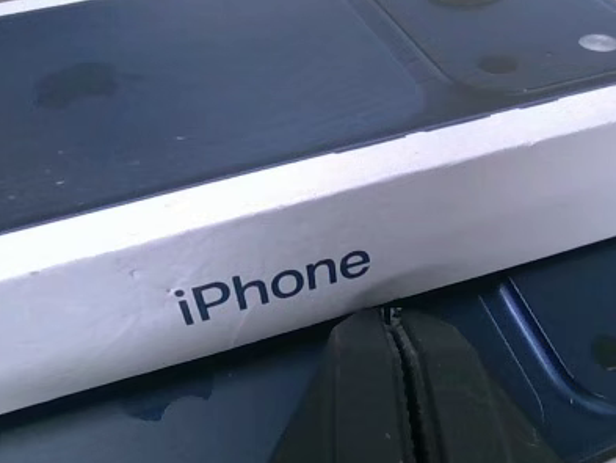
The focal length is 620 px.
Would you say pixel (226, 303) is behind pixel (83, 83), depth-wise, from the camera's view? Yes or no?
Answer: no
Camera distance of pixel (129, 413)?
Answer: roughly 4 inches
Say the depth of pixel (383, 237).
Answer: roughly 4 inches
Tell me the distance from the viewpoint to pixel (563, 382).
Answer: roughly 4 inches
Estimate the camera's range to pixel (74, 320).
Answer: roughly 3 inches
